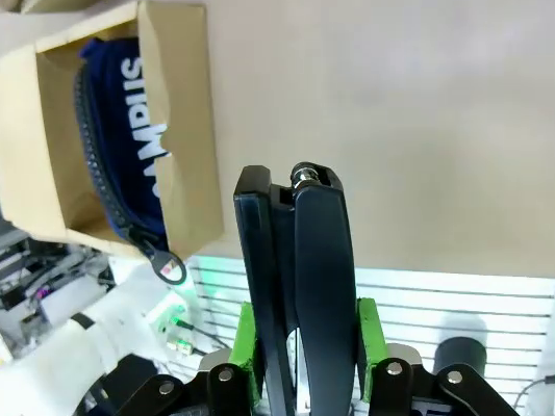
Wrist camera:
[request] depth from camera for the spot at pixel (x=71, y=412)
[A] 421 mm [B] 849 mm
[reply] [A] 421 mm
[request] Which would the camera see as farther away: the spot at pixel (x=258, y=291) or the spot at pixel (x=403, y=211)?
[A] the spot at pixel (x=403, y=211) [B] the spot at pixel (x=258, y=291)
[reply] [A] the spot at pixel (x=403, y=211)
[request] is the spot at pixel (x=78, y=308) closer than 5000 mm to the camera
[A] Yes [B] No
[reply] [A] Yes
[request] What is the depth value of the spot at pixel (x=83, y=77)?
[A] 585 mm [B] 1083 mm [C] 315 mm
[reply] [C] 315 mm
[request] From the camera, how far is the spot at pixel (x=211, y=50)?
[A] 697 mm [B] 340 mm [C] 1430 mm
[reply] [B] 340 mm
